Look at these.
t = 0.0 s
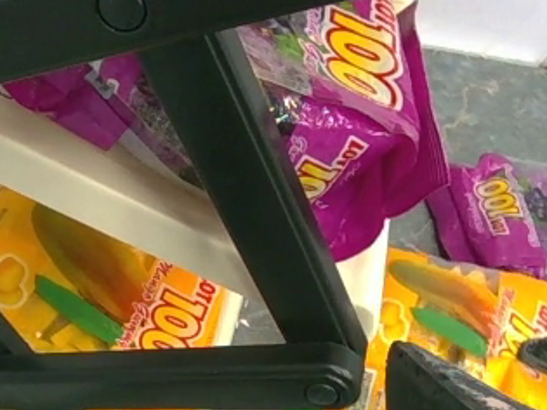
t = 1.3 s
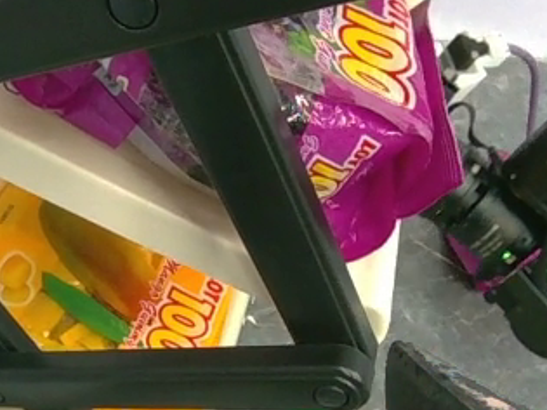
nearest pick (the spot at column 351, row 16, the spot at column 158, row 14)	The spot at column 158, row 14
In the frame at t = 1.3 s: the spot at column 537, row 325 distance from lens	20 inches
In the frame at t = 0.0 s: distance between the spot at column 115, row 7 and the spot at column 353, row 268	5 inches
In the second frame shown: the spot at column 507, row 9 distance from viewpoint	38 inches
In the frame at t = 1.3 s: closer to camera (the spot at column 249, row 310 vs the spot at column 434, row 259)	The spot at column 249, row 310
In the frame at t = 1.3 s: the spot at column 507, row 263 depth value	21 inches
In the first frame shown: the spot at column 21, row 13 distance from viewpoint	7 inches
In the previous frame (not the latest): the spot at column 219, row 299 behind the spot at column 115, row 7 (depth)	9 inches
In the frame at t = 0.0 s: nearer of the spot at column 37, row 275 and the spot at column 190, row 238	The spot at column 190, row 238
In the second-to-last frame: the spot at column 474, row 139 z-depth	34 inches
